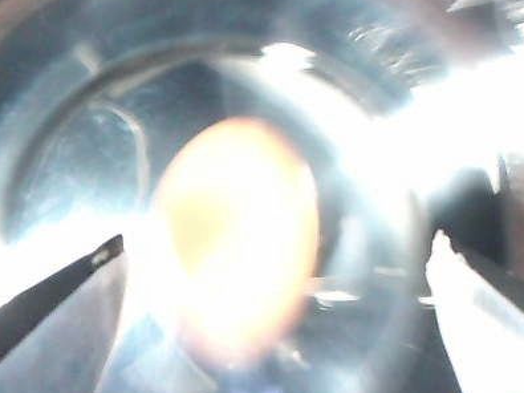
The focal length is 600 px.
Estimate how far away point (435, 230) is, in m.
0.196
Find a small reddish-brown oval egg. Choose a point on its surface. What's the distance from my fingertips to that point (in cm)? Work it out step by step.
Where the fingertips would meet: pixel (281, 249), depth ≈ 13.4 cm
Small reddish-brown oval egg: pixel (235, 235), depth ≈ 20.0 cm
Forward = object depth − fingertip depth = 20.0 − 13.4 = 6.6 cm
Right of the fingertips ≈ -1.6 cm
Down from the fingertips ≈ 0.8 cm
Straight-line distance = √(forward² + right² + down²) = √(6.6² + (-1.6)² + 0.8²) = 6.8 cm
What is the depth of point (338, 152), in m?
0.212
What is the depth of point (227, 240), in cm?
20.0
